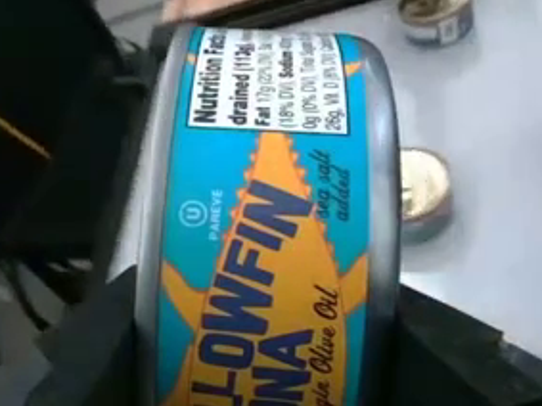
camera range to the point at 12,238 = 121.6 centimeters
the point at 169,251/the point at 487,140 farther from lens = the point at 487,140
closer to viewer the point at 293,10 vs the point at 324,106 = the point at 324,106
viewer distance to the point at 121,18 = 309.7 centimeters
camera range to the point at 121,336 = 7.6 centimeters
the point at 12,238 / the point at 324,106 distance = 125.2 centimeters
